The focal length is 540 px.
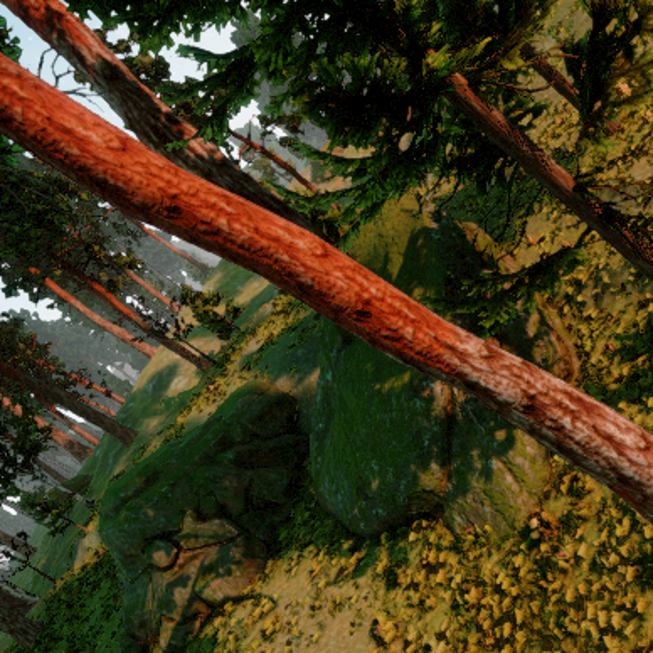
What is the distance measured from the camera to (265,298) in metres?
50.6

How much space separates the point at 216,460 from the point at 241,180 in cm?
978

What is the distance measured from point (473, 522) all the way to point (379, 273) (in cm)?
770

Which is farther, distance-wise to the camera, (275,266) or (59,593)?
(59,593)

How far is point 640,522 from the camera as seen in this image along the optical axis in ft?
32.6

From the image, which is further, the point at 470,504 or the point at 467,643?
the point at 470,504

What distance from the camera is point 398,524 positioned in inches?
583

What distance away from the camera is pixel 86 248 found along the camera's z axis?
37.8m

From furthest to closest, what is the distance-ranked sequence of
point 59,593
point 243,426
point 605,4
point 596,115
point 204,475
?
point 59,593 > point 243,426 > point 204,475 > point 596,115 > point 605,4

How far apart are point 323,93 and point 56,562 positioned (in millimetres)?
41855

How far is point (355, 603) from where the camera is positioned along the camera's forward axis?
14365mm

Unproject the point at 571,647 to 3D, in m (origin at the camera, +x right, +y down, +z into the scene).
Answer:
(4.51, 5.87, 9.45)

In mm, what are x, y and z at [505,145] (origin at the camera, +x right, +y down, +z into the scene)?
(3394, -3401, 9708)

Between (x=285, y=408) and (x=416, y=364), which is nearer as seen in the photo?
(x=416, y=364)

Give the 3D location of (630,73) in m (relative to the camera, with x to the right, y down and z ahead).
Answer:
(5.23, -4.36, 8.59)

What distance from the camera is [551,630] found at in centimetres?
994

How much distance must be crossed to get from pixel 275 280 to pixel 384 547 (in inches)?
485

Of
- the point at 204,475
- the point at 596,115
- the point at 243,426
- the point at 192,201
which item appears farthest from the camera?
the point at 243,426

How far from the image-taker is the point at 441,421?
13.8 m

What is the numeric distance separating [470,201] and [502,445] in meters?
15.5

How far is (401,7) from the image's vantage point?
7.02 metres

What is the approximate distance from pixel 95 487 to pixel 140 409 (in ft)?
21.9

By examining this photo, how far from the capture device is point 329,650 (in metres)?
13.5
